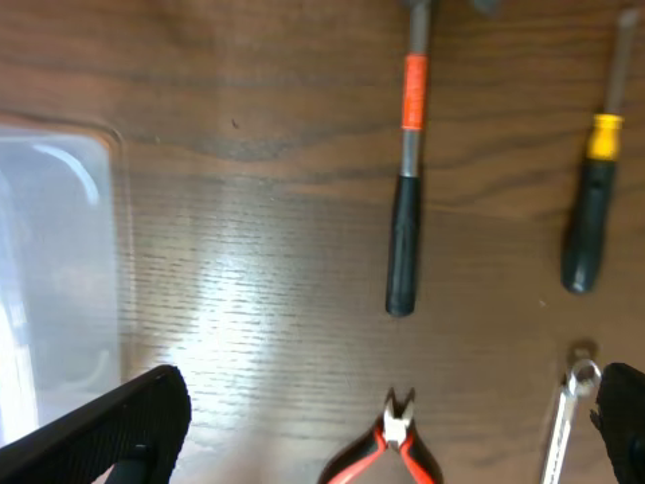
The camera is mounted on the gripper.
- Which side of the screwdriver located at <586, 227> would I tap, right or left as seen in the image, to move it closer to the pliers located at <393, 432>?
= right
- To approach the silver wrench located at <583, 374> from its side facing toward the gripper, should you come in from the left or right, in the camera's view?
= left
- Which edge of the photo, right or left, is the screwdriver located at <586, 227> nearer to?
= right
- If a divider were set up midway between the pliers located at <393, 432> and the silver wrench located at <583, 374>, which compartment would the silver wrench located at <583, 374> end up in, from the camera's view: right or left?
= right
